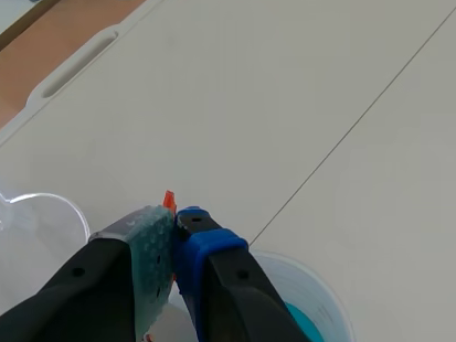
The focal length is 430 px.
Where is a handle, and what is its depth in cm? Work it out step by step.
Pixel: (65, 72)
Edge pixels: (28, 105), (117, 26)
Span in pixels = √((117 − 28)² + (105 − 26)²) = 119 px
Actual span ≈ 12.6 cm
Depth = focal length × actual span ÷ span in pixels = 430 × 12.6 ÷ 119 = 45.5 cm
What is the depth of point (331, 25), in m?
0.39
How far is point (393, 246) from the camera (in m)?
0.29
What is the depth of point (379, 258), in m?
0.29
